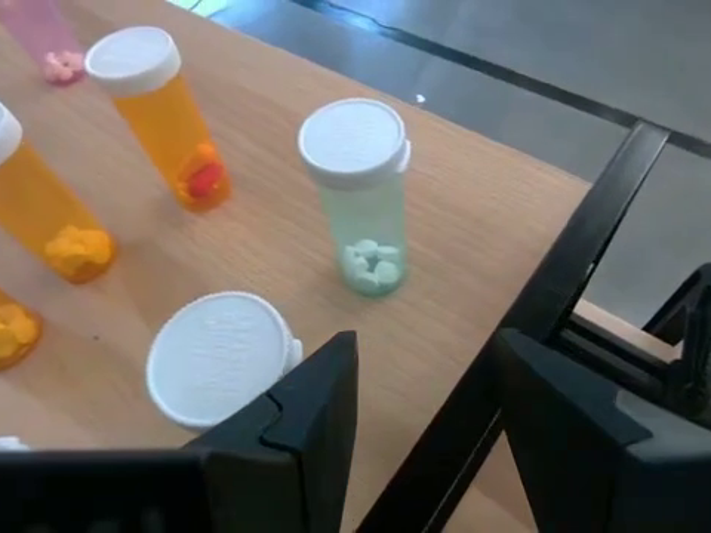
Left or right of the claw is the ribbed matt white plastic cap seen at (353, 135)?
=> left
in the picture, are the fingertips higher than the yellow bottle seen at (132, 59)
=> No
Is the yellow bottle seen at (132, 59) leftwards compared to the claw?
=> Yes
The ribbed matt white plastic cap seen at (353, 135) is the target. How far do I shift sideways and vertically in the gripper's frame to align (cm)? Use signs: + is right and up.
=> [-1.9, 4.5]
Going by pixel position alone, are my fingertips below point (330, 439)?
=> No
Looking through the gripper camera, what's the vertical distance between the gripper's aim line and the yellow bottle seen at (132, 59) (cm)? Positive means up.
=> 6.4
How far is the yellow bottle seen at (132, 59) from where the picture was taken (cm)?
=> 13.9
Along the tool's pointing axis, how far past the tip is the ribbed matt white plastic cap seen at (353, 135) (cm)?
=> 2.3
